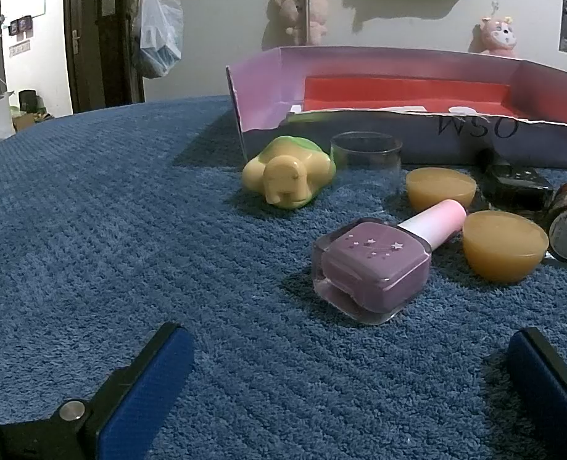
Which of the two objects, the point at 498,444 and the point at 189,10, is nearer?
the point at 498,444

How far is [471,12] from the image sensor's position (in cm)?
116.8

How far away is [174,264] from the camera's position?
162 mm

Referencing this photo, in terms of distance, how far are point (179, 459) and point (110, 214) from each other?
16.0 centimetres

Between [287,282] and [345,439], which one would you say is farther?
[287,282]

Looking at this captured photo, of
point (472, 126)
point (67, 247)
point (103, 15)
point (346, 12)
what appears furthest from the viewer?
point (346, 12)

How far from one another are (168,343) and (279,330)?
0.040 meters

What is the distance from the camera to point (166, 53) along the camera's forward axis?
914 mm

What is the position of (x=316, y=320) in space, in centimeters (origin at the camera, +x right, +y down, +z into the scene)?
(1.1, 3.1, 12.7)

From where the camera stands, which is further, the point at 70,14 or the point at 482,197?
the point at 70,14

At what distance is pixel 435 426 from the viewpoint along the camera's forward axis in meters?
0.086

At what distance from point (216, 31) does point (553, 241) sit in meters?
1.477

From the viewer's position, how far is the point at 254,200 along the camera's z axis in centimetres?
21.1

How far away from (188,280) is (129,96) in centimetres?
75.3

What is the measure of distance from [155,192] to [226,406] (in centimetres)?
16.5

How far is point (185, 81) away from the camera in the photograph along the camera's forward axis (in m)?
1.442

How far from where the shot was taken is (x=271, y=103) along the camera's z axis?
1.307ft

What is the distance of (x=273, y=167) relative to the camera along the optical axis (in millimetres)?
182

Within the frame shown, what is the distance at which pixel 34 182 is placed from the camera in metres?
0.274

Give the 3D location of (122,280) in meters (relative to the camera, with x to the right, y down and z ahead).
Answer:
(-0.070, 0.021, 0.154)

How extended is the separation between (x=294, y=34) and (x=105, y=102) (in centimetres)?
75.5

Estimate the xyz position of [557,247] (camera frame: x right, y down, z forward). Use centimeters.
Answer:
(12.0, 0.9, 13.7)

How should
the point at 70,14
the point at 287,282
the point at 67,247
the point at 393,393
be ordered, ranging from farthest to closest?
the point at 70,14
the point at 67,247
the point at 287,282
the point at 393,393
